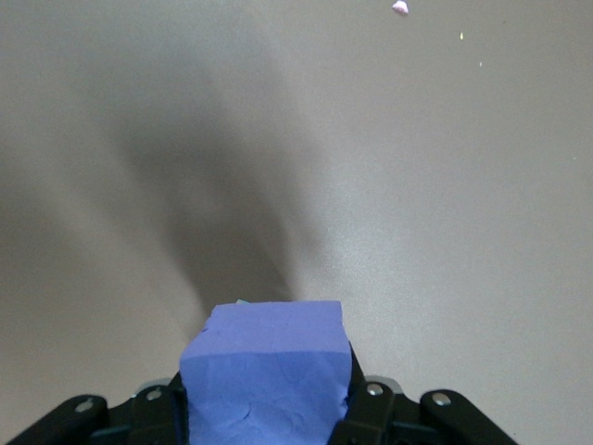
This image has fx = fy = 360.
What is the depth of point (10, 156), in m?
0.243
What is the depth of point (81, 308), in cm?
25.6
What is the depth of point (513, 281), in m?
0.264
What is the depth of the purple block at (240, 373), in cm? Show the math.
Actual span ≈ 6.0 cm
Edge pixels: (181, 373), (350, 373)
Span in pixels = 350 - 181 = 169 px
Depth = focal length · actual span / span in pixels = 360 · 6.0 / 169 = 12.8 cm
